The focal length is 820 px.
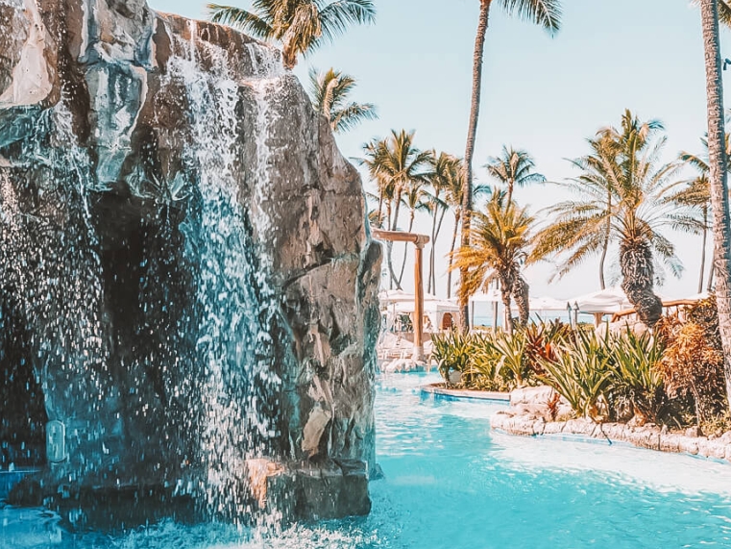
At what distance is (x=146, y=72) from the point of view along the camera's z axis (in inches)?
294

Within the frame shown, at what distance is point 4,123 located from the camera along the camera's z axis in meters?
6.76

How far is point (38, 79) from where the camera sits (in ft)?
21.7

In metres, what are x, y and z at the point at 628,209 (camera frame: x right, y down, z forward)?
(6.91, -1.73, 20.65)

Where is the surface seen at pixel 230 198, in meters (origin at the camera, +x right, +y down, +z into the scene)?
(-1.31, -0.81, 8.39)

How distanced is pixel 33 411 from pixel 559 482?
23.2 ft

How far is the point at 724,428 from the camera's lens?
13.7 m

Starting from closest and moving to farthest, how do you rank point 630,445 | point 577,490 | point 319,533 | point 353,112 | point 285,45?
1. point 319,533
2. point 577,490
3. point 630,445
4. point 285,45
5. point 353,112

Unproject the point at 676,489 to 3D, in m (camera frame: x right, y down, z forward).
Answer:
(4.03, 2.70, 10.61)

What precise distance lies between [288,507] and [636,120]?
16377mm

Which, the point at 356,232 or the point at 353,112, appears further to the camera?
the point at 353,112

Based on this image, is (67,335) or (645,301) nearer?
(67,335)

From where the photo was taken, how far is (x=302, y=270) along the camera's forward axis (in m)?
8.80

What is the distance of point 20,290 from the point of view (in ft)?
32.6

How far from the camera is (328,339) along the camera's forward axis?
9041 millimetres

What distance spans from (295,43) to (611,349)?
14102 mm

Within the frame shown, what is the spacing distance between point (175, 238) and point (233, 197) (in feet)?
3.38

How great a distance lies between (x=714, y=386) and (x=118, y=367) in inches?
393

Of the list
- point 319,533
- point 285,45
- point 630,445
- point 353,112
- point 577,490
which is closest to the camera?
point 319,533

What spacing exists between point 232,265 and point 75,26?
2.96m

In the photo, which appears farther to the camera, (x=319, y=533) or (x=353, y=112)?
(x=353, y=112)

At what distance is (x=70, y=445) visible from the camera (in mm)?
9632

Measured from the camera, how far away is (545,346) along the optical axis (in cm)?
2061
